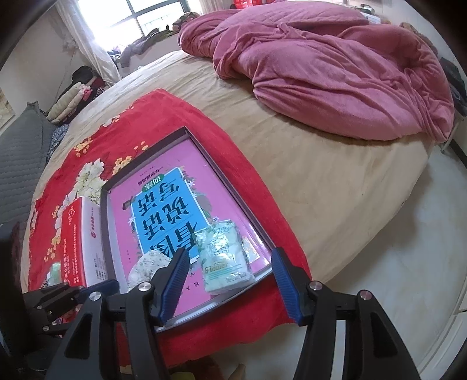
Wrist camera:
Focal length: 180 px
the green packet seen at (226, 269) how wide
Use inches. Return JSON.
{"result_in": 1.9}
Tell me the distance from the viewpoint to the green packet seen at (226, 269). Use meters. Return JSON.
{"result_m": 0.178}
